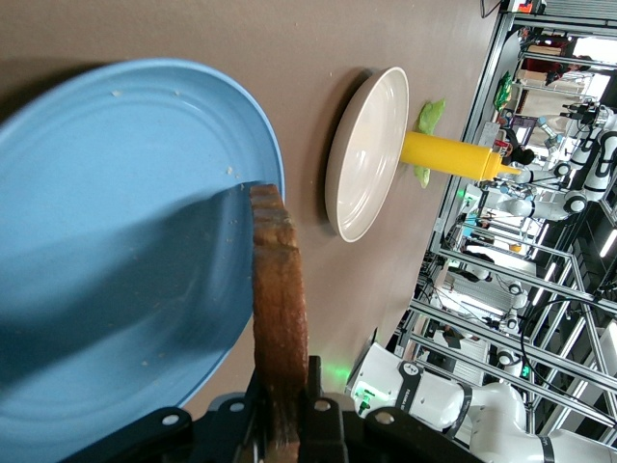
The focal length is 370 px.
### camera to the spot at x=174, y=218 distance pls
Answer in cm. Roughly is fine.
about 20 centimetres

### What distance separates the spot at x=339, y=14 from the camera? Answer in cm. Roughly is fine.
about 30 centimetres

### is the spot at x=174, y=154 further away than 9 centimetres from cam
yes

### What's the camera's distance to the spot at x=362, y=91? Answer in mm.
about 354 millimetres

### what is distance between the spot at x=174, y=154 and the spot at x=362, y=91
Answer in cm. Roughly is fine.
about 22 centimetres

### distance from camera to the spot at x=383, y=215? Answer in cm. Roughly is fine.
about 65 centimetres

